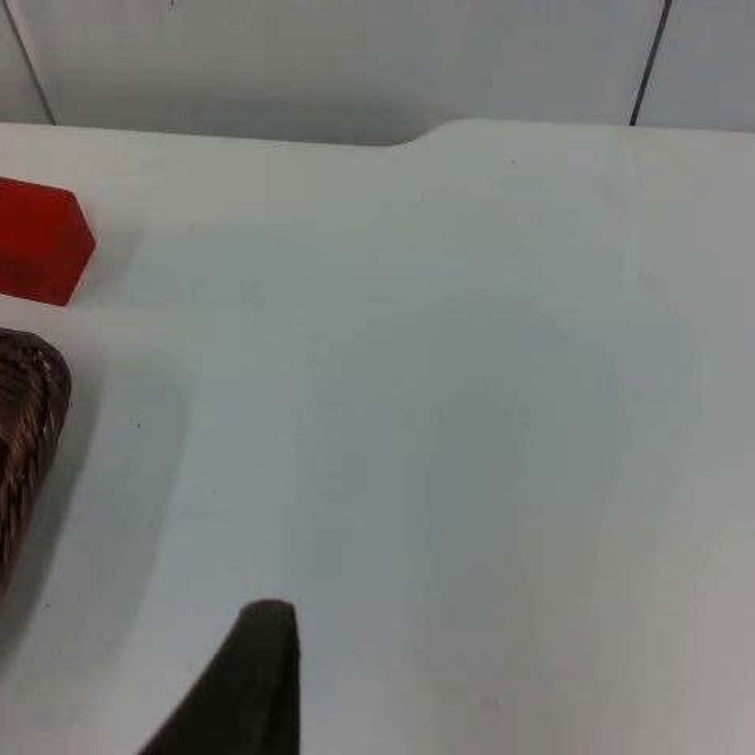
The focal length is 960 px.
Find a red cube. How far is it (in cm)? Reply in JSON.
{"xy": [29, 239], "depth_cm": 53.7}
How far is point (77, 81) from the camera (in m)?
0.649
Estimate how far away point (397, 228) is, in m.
0.589
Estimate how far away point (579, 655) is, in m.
0.456
